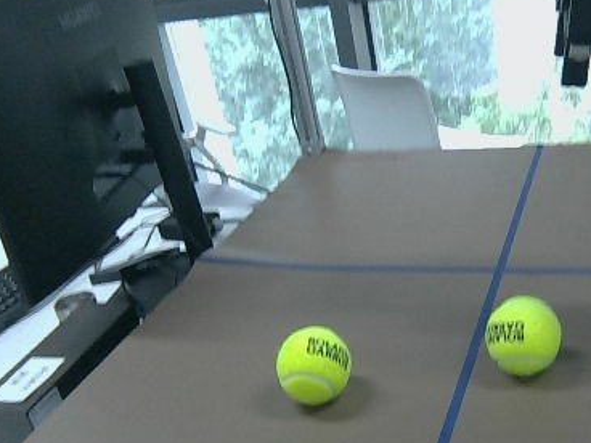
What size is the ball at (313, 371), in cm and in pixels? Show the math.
True span ≈ 7.1 cm
Opposite edges: (313, 326), (313, 405)
Span in the image = 405 − 326 = 79 px
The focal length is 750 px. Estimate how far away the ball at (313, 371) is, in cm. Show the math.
Depth = focal length × true span ÷ span in the image = 750 × 7.1 ÷ 79 = 67.4 cm
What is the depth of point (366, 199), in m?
1.087
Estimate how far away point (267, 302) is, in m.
0.868
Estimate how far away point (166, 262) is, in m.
1.121
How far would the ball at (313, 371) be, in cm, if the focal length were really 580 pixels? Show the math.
Depth = focal length × true span ÷ span in the image = 580 × 7.1 ÷ 79 = 52.1 cm
